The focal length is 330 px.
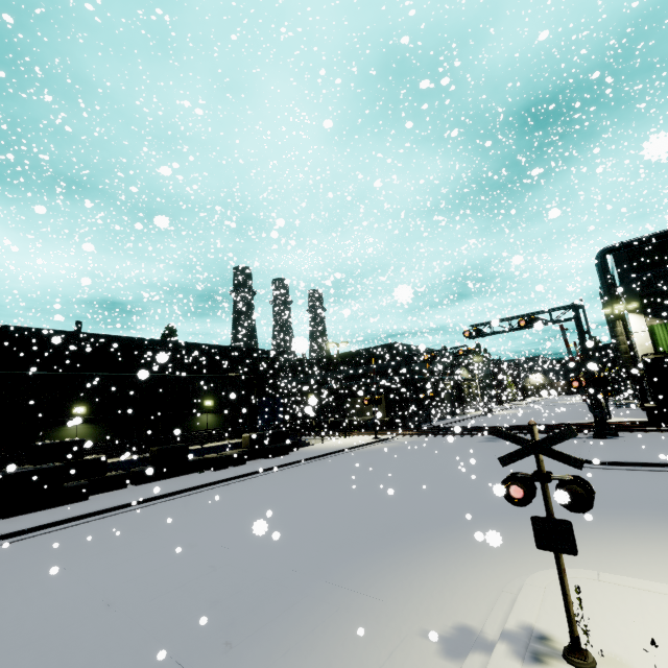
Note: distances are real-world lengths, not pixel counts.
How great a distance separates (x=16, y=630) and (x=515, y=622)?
8959 millimetres

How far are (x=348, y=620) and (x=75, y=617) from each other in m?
5.48

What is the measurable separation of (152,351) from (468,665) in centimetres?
3214

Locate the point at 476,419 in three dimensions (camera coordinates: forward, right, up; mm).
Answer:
(48781, 20808, -12424)

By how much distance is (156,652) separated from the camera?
17.8 ft

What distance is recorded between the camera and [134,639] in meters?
5.81

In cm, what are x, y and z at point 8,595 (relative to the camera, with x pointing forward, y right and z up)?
(776, -756, -608)

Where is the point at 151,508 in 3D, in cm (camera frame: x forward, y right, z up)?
(1434, -782, -751)

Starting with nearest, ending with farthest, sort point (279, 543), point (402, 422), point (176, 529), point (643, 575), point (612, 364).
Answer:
1. point (643, 575)
2. point (279, 543)
3. point (176, 529)
4. point (402, 422)
5. point (612, 364)

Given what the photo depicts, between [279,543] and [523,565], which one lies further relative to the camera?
[279,543]

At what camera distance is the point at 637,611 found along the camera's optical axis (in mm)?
5062

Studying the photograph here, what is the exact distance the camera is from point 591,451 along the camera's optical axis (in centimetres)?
1728

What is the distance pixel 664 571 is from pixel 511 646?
14.8 ft

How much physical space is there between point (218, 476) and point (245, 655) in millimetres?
15180

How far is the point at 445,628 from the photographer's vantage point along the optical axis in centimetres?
541

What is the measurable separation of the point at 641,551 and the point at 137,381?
2444 centimetres

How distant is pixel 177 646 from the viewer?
218 inches

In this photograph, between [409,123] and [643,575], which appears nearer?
[409,123]

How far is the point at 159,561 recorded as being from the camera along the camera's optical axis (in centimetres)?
896

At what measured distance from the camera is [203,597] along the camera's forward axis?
22.8ft

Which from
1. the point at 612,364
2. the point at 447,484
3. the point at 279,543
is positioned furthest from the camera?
the point at 612,364

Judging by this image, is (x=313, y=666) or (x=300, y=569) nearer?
(x=313, y=666)

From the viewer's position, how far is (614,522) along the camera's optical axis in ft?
29.5
